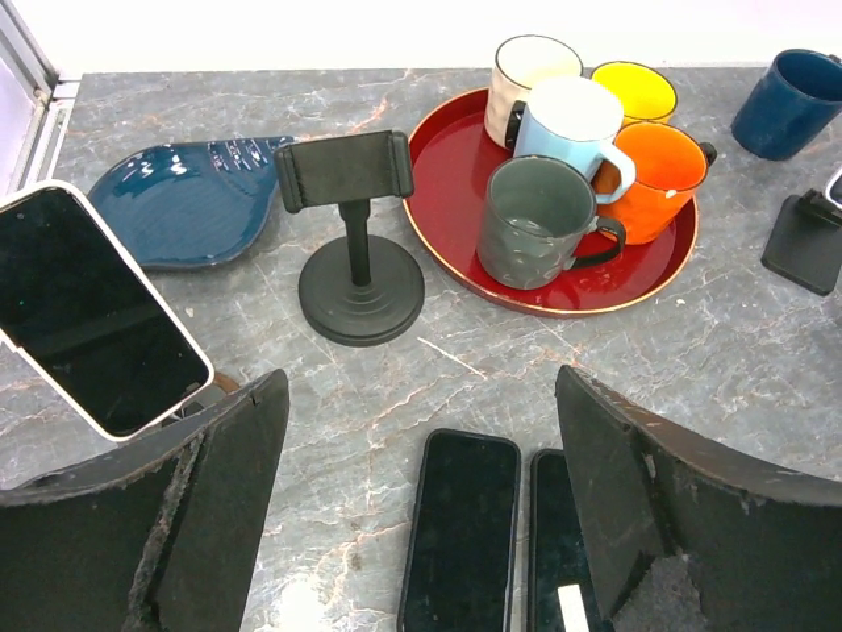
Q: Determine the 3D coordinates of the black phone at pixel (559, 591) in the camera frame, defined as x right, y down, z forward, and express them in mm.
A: (92, 192, 358)
